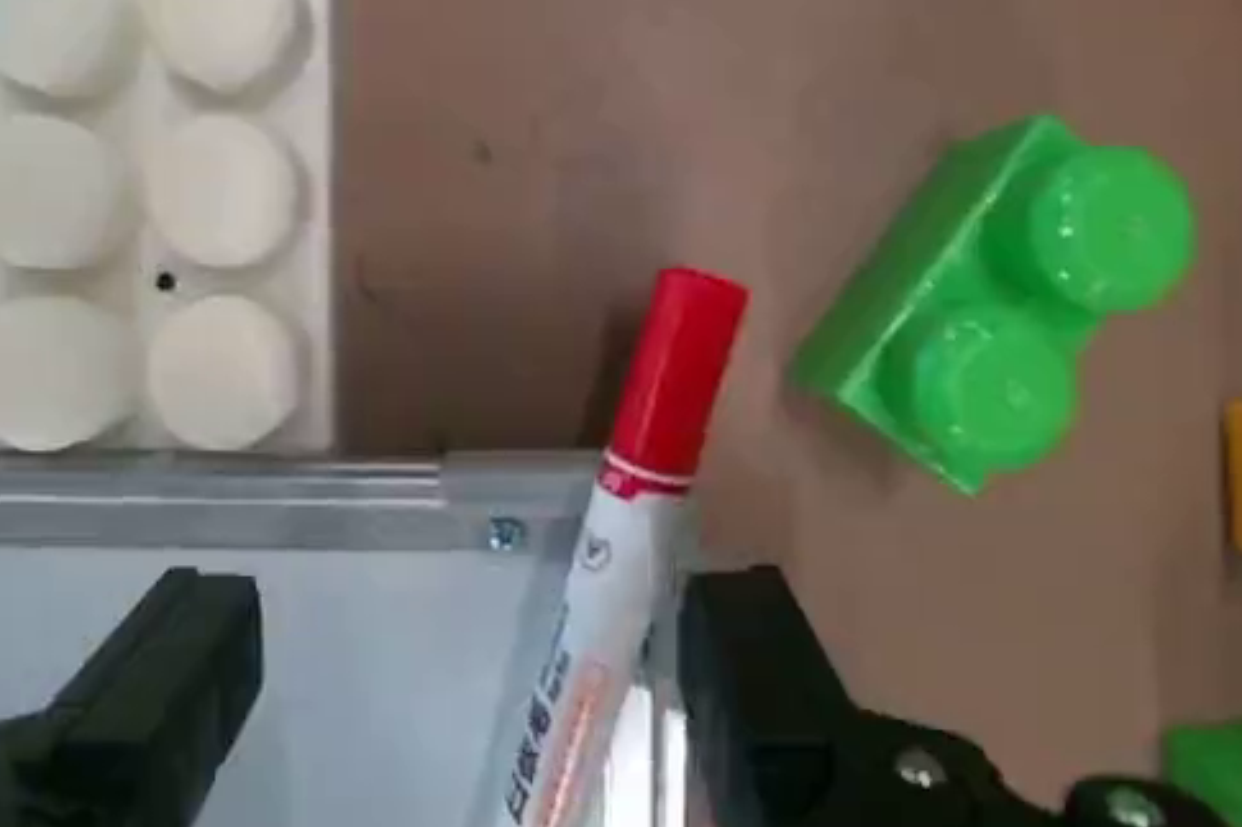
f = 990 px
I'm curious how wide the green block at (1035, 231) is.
5.9cm
